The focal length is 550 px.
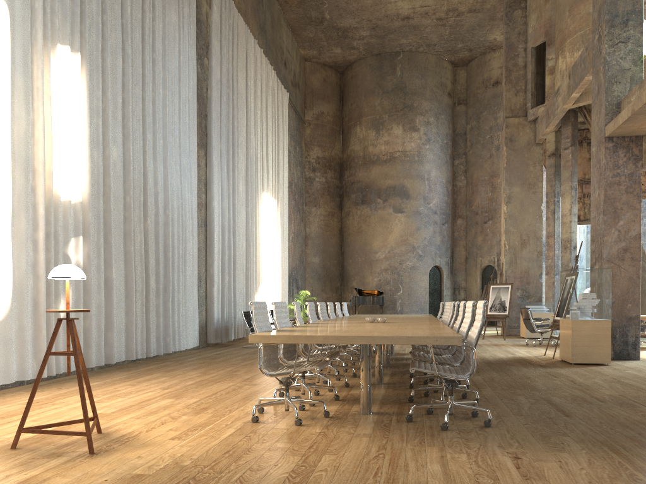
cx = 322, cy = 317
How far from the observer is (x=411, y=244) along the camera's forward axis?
23.4 metres

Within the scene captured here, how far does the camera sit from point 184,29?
11113 mm

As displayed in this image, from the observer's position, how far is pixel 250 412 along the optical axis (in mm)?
5096

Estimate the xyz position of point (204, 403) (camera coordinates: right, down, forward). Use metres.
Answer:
(-1.19, 0.87, 5.55)

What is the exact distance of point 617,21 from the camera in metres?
9.48

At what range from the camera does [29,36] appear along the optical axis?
678 centimetres

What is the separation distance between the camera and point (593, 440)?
4028 millimetres

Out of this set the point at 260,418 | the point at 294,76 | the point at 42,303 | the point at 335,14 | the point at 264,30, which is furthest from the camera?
the point at 294,76

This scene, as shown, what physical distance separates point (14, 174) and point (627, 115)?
341 inches

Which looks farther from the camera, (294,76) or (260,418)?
(294,76)

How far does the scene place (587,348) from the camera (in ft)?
29.0

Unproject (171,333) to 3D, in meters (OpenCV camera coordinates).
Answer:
(-2.85, 0.30, 10.41)

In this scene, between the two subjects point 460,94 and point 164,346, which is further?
point 460,94

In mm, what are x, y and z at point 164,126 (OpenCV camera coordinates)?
(-2938, -3520, 10265)

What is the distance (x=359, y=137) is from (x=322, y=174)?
226 centimetres

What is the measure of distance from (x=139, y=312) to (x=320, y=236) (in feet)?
52.1

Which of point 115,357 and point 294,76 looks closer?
point 115,357

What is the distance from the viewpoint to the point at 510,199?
16489mm

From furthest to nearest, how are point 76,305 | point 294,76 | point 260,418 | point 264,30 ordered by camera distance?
point 294,76 > point 264,30 > point 76,305 > point 260,418

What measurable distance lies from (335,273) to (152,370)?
17.4 m

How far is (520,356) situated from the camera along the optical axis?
34.0 ft

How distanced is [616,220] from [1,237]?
932 cm

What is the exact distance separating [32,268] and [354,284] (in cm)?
1840
